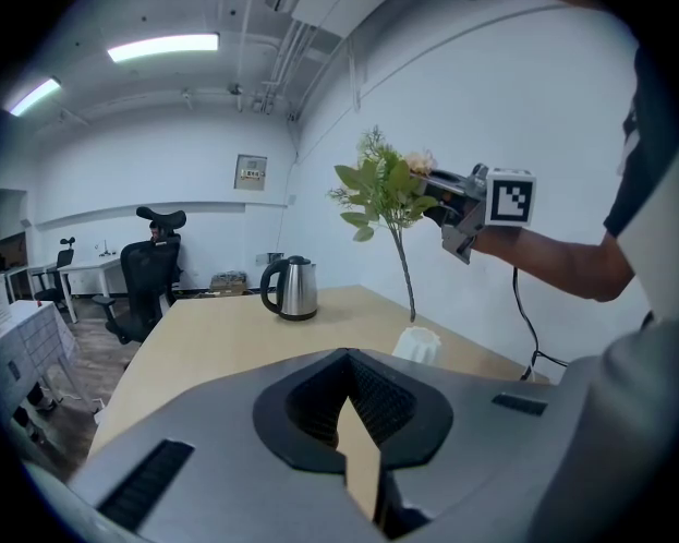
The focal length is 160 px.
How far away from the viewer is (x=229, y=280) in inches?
83.05

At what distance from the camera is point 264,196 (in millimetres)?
2240

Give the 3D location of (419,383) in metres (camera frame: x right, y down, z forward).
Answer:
(0.036, 0.051, 0.062)

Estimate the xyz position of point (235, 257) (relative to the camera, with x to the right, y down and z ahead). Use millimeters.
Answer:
(-1604, -210, 2313)

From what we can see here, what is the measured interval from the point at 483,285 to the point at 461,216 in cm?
39.6

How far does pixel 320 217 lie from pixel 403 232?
3.203ft

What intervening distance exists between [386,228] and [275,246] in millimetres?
2128

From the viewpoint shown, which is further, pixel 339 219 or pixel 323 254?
pixel 323 254

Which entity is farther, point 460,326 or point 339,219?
point 339,219

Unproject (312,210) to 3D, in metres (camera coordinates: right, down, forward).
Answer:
(-0.291, -0.646, 1.683)

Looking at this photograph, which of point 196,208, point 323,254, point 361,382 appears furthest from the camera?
point 196,208

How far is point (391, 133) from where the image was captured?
70.1cm

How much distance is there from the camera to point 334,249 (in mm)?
1302

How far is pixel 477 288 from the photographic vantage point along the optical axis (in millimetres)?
446

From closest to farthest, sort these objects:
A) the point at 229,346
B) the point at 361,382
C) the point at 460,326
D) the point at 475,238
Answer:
the point at 361,382 < the point at 475,238 < the point at 229,346 < the point at 460,326

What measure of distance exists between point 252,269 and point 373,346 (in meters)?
2.49

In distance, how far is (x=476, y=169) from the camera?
0.18 meters

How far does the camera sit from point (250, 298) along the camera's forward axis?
0.69 meters

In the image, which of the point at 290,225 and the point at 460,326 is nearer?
the point at 460,326

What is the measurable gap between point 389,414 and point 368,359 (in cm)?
3.5

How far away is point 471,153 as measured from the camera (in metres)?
0.40

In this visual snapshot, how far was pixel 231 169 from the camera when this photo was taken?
6.294 ft

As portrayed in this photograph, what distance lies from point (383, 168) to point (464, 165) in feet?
1.66
